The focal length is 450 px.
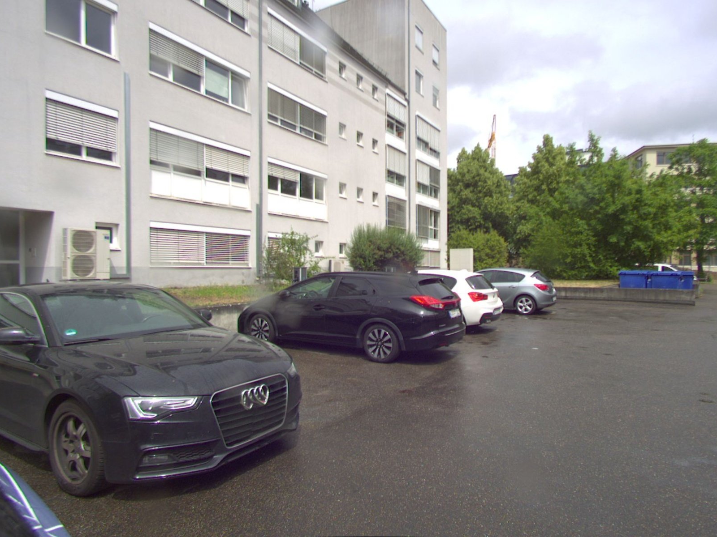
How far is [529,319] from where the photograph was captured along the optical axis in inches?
540

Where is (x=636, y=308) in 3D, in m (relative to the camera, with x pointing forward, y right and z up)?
(16.29, 10.32, -1.42)

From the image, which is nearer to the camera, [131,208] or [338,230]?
[131,208]

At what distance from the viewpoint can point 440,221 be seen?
1370 inches

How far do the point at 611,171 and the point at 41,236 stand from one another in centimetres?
2882

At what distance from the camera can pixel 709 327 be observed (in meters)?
11.1

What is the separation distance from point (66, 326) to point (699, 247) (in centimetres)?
5467

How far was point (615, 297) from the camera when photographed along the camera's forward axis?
56.8 ft

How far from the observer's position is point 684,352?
7727mm

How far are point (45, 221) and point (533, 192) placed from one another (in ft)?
132

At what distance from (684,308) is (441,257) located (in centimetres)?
2009

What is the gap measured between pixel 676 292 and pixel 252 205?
16351 millimetres

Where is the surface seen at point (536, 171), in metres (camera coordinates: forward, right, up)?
(43.50, 17.52, 9.28)

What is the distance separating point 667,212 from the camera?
24487 millimetres

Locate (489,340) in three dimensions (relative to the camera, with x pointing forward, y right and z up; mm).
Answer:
(9577, 2826, -1507)

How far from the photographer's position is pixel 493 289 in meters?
10.0

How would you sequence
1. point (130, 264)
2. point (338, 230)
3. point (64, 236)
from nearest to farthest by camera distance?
point (64, 236) < point (130, 264) < point (338, 230)

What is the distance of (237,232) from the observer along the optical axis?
1720 cm

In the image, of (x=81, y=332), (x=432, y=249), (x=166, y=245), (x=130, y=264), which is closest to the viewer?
(x=81, y=332)

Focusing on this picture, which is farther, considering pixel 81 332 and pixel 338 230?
pixel 338 230

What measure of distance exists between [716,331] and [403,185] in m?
21.1

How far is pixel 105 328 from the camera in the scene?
5.01 m

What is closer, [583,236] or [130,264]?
[130,264]
